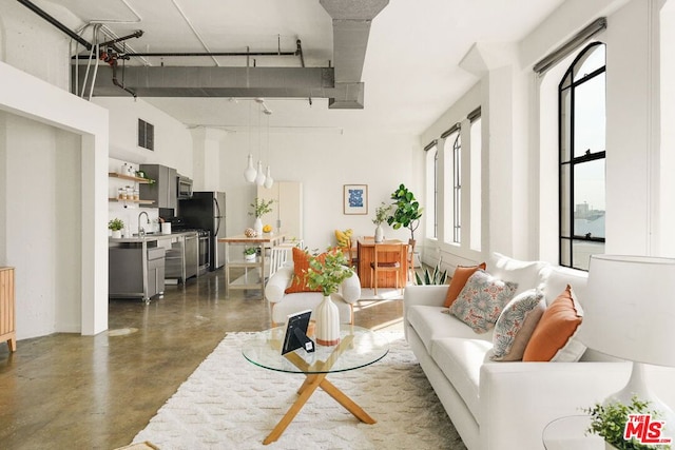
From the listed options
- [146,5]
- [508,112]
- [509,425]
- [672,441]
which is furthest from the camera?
[508,112]

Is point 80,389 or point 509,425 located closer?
point 509,425

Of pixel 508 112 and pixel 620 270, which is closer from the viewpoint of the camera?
pixel 620 270

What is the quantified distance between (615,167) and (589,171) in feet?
2.78

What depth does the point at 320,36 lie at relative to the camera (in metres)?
4.43

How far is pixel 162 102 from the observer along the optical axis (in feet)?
23.0

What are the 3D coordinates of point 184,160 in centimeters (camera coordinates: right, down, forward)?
(-330, -138, 865)

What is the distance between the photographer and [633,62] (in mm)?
2852

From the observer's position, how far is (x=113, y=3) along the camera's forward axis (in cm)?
372

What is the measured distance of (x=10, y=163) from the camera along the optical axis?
395cm

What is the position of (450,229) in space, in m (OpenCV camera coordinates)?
(2.32, 0.09, 8.21)

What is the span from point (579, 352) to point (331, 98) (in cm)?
444

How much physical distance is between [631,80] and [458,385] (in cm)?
249

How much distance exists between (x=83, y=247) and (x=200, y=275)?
154 inches

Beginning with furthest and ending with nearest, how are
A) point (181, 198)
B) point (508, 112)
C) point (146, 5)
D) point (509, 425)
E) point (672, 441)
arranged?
point (181, 198) → point (508, 112) → point (146, 5) → point (509, 425) → point (672, 441)

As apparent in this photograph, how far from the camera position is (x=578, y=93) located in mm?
4000

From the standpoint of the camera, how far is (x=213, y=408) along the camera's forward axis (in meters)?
2.63

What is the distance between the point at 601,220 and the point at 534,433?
9.09ft

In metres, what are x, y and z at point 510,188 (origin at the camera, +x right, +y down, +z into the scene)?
(1.95, -0.42, 4.52)

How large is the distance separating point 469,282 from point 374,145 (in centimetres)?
694

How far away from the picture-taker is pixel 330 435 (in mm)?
2289

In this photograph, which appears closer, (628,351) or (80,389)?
(628,351)

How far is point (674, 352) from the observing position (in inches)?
48.5
